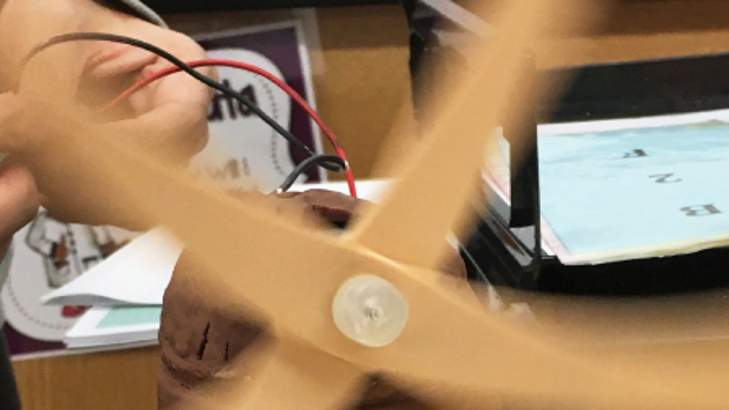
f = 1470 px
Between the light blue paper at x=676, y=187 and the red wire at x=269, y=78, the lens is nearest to the red wire.
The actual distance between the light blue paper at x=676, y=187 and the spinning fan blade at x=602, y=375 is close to 23.0 cm.
